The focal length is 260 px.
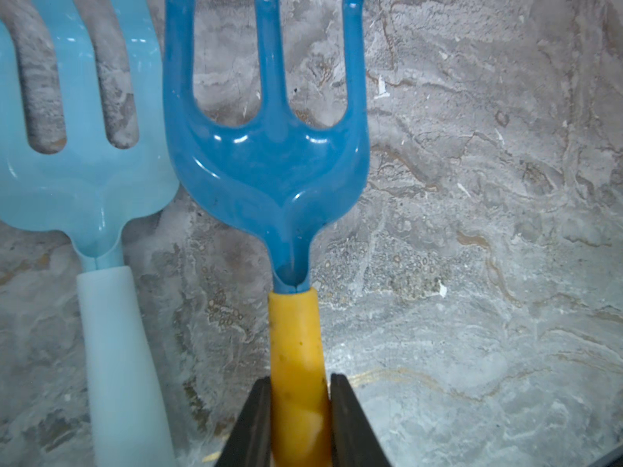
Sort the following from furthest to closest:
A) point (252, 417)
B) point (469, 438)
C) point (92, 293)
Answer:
point (469, 438) → point (92, 293) → point (252, 417)

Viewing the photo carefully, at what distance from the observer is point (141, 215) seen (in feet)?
0.342

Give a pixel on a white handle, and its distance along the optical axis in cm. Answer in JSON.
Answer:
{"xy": [120, 358], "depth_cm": 9.5}

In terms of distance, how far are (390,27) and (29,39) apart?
179mm

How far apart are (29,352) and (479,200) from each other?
24.6 cm

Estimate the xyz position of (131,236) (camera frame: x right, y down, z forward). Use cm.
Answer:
(-7.7, 0.1, 10.9)

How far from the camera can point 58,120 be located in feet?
0.336

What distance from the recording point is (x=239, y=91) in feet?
0.423

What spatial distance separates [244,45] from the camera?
132 mm

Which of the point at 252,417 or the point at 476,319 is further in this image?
the point at 476,319

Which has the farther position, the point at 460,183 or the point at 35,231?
the point at 460,183

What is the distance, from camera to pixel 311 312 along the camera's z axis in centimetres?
7.9

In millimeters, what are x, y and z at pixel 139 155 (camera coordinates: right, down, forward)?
(-72, -30, 107)

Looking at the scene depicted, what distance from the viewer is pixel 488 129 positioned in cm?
19.0

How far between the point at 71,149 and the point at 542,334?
0.298 m

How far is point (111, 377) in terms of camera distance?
0.093 metres

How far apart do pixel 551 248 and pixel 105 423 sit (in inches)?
11.28

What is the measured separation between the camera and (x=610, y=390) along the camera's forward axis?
21.9cm
